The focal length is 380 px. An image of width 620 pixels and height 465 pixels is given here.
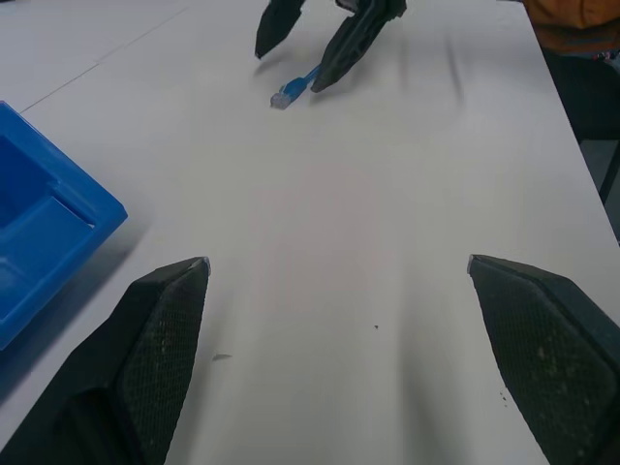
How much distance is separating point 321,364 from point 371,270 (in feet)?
0.170

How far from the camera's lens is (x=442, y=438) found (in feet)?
0.418

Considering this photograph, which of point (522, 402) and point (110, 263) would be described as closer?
point (522, 402)

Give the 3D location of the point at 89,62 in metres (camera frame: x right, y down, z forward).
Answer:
(-0.200, -0.156, 0.342)

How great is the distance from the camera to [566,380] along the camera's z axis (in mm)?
65

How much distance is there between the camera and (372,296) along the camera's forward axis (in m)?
0.168

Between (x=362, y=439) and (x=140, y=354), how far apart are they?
9.4 centimetres

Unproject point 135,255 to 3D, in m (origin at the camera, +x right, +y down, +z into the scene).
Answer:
(-0.084, 0.010, 0.183)

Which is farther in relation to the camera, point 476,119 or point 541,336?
point 476,119

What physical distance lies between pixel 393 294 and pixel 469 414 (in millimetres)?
54

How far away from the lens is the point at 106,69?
0.332m

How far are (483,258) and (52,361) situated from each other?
0.526 ft

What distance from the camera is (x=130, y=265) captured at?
179mm

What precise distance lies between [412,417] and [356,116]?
0.204 metres

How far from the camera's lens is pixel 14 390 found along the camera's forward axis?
14.0 cm

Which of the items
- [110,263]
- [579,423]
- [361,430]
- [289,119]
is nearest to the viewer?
[579,423]

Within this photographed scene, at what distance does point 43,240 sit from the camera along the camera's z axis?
13.9cm

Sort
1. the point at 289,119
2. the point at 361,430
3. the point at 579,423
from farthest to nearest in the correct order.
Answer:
the point at 289,119
the point at 361,430
the point at 579,423

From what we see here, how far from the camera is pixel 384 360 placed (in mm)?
147

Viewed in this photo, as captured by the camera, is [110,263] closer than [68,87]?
Yes

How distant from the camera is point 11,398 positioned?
13.8 cm

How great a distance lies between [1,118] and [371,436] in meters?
0.178

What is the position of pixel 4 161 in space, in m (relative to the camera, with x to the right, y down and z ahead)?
(-0.128, -0.030, 0.157)
